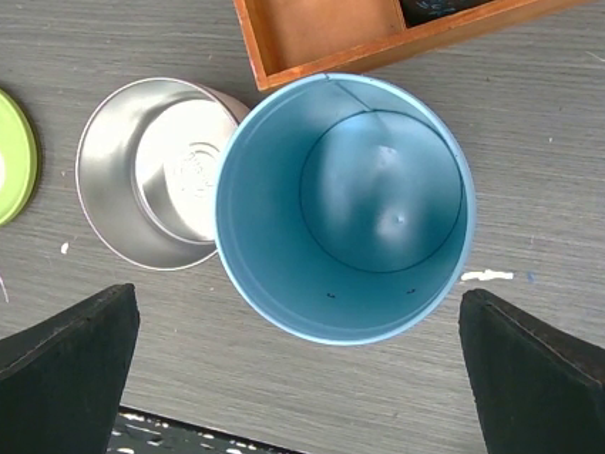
depth at pixel (463, 87): 13.6 inches
pixel (313, 343) distance to camera: 15.3 inches
spatial distance pixel (60, 283) to pixel (463, 87): 12.9 inches
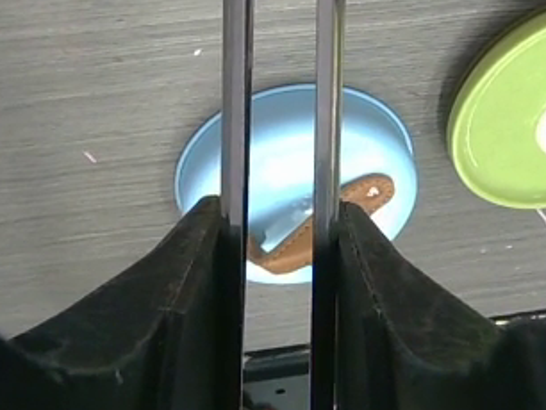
depth at pixel (345, 271): 4.2 inches
pixel (441, 25) distance to camera: 10.8 inches
spatial distance pixel (441, 25) to pixel (434, 255): 5.9 inches
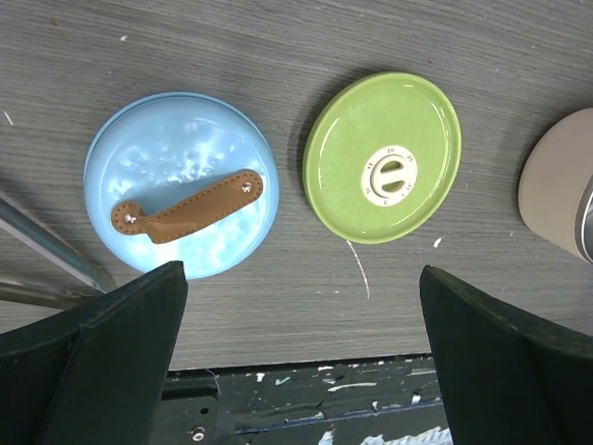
depth at pixel (520, 78): 11.3 inches
pixel (213, 60) distance to camera: 8.7 inches
spatial distance pixel (376, 8) to pixel (520, 78): 5.1 inches
